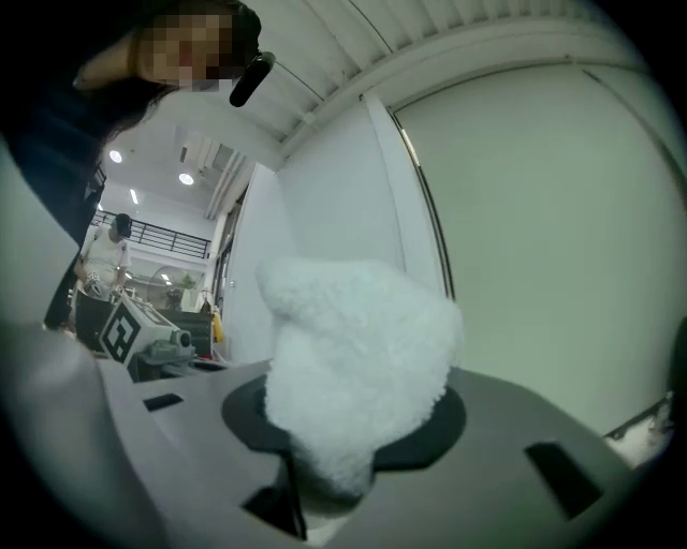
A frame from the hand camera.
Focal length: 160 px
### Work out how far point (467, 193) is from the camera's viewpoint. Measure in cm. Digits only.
53.9

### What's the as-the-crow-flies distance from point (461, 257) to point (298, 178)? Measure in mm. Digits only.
1229

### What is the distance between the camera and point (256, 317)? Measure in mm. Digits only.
1119

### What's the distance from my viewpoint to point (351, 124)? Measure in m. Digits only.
0.902

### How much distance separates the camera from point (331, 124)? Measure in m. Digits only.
1.089

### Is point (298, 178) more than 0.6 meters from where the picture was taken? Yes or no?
Yes

